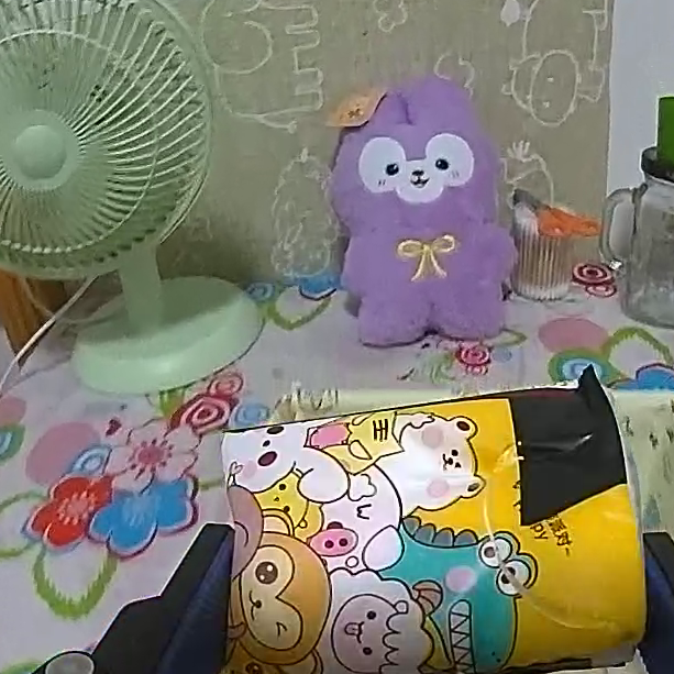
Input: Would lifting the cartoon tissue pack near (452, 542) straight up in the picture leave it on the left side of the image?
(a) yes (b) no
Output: b
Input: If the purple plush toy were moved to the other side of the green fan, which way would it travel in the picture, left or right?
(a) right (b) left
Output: b
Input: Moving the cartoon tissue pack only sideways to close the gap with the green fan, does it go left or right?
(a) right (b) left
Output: b
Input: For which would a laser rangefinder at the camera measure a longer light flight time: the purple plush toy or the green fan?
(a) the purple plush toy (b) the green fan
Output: a
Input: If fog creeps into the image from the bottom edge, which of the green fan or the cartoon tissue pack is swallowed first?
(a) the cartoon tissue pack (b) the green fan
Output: a
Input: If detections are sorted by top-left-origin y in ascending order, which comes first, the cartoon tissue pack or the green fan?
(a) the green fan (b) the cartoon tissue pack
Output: a
